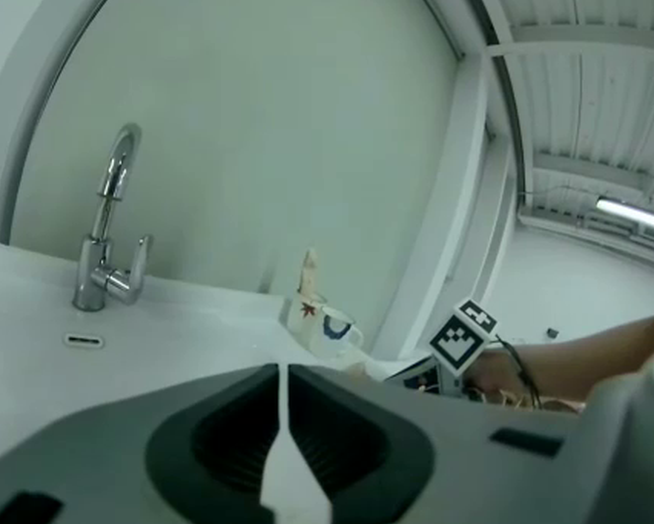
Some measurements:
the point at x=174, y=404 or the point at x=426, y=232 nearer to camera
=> the point at x=174, y=404
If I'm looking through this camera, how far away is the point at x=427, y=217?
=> 1.28 m
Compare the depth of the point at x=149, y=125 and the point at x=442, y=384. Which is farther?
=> the point at x=149, y=125
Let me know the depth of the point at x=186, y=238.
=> 0.48 m
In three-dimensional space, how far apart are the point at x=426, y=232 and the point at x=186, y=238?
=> 1.19 m
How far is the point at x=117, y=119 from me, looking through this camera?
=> 0.30 m
